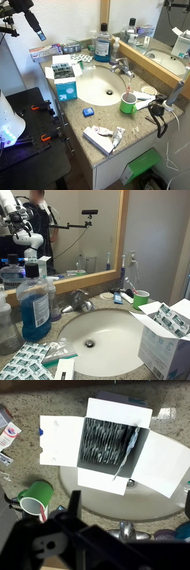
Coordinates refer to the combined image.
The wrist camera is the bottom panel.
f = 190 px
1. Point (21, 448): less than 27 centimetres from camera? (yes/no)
No
